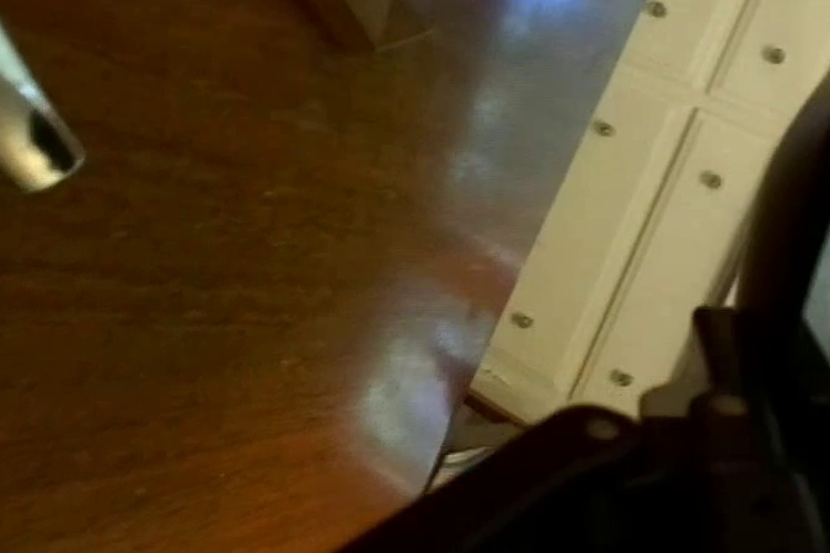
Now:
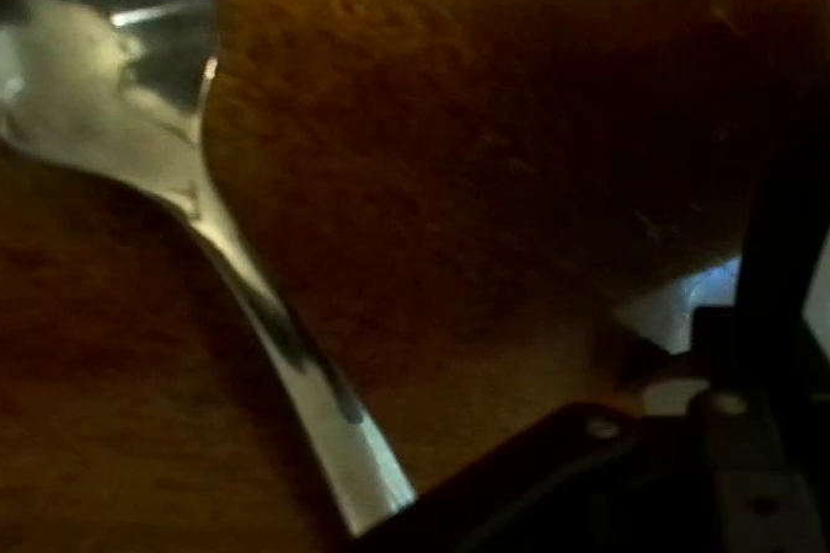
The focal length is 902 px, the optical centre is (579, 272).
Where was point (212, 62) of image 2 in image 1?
out of view
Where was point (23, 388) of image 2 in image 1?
out of view
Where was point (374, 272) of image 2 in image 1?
out of view
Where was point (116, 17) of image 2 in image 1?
out of view
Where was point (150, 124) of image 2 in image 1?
out of view
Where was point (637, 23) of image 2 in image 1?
out of view
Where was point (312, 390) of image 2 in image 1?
out of view
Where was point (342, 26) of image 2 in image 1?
out of view
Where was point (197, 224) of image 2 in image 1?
out of view
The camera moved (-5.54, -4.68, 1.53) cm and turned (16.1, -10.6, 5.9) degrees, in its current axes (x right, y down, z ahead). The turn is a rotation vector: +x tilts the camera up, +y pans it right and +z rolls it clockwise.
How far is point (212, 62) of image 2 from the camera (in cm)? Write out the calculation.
Same point in image 1: out of view, so can't triangulate
Estimated depth: about 12.6 cm
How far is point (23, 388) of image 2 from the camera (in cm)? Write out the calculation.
Same point in image 1: out of view, so can't triangulate
Estimated depth: about 12.5 cm
